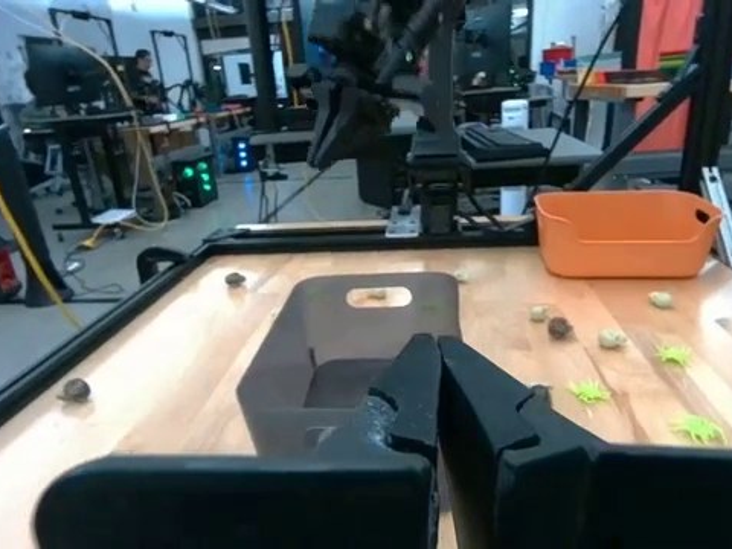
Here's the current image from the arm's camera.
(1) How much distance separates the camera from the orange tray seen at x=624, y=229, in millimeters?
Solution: approximately 683 mm
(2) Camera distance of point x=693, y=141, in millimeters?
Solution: approximately 668 mm
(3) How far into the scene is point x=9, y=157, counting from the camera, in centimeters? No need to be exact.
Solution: approximately 289 cm
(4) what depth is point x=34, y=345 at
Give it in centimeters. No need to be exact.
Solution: approximately 265 cm
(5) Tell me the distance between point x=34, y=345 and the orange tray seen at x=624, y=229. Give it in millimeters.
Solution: approximately 2923 mm
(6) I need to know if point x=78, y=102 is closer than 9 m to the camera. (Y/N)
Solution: Y
